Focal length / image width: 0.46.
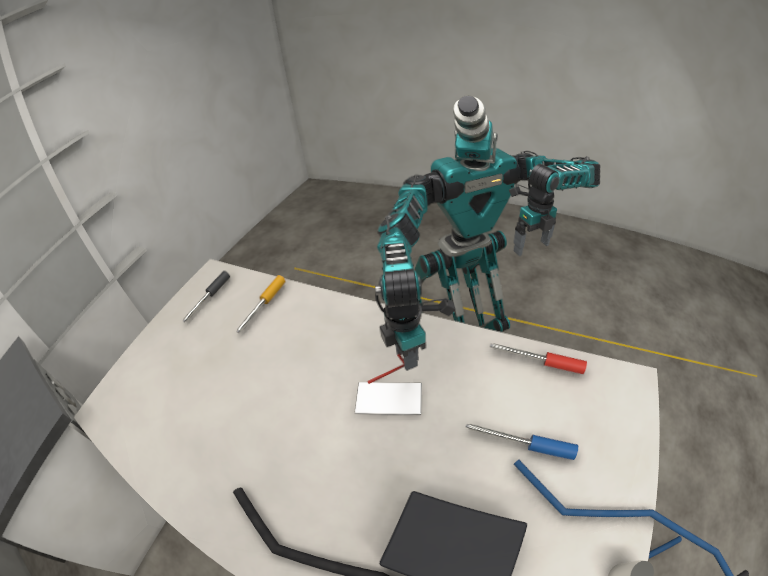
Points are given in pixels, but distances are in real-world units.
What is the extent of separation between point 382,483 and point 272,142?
10.399 feet

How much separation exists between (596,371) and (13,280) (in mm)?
2672

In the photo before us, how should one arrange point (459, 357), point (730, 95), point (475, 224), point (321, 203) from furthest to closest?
point (321, 203) → point (730, 95) → point (475, 224) → point (459, 357)

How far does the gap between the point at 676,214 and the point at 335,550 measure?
3.37 m

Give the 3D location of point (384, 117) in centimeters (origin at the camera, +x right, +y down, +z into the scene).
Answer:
(0.5, -154.5, 291.3)

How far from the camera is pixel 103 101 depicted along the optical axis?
4.792ft

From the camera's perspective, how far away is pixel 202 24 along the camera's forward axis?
6.183 ft

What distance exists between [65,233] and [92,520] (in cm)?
152.8

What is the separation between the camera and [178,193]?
226.0 cm

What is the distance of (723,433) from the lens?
121.9cm

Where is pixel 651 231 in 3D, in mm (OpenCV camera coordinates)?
(2420, -511, 2492)

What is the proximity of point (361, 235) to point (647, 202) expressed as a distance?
251.8cm

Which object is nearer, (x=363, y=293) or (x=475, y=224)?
(x=475, y=224)

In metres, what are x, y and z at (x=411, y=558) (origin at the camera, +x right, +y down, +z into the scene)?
(0.054, 0.528, 0.539)

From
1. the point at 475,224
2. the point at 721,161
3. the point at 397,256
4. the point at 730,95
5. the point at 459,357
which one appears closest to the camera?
the point at 397,256

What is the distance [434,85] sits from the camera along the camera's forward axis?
252.7cm

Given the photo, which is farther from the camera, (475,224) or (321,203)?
(321,203)

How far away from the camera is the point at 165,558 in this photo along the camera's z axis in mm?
1133

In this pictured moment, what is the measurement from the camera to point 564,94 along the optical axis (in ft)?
7.00

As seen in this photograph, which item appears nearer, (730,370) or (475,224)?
(475,224)

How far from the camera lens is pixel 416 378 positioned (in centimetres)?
97.0

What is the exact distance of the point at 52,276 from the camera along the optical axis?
137.0 cm

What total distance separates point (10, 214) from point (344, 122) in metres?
2.86
